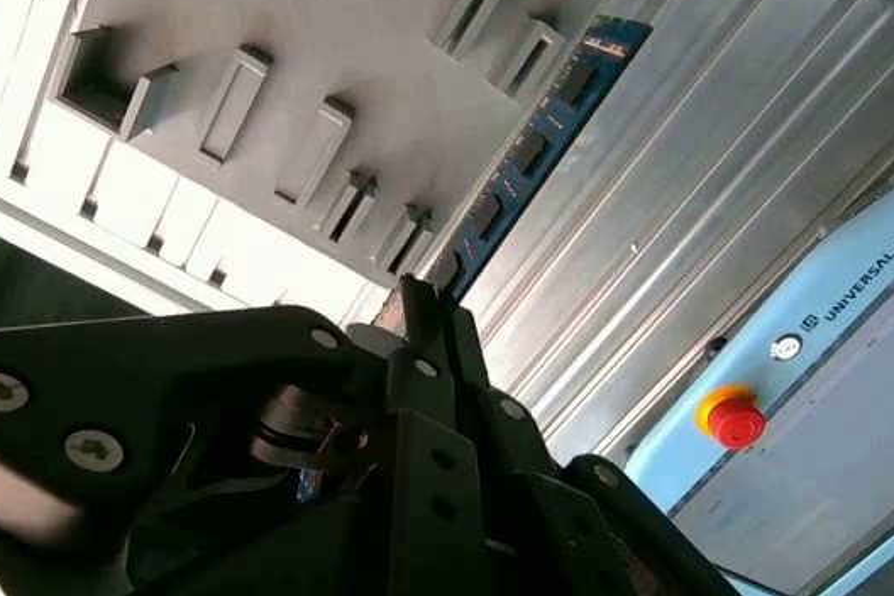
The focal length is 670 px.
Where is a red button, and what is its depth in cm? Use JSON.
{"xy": [739, 424], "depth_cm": 38.0}
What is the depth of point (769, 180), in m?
0.368
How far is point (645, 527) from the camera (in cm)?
11.3
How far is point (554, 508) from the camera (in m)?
0.098
